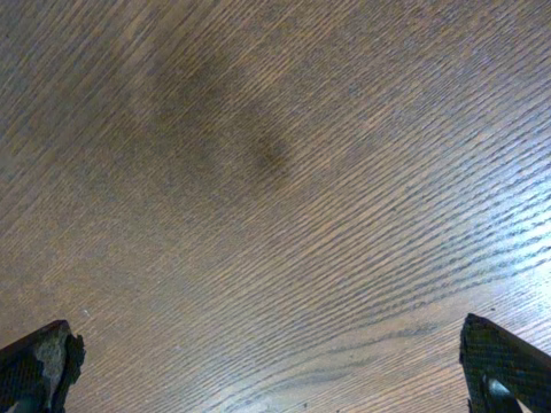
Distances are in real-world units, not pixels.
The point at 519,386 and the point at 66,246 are 19.9 cm apart.
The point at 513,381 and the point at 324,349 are 12.7 cm apart.
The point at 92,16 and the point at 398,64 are 13.0 cm apart.
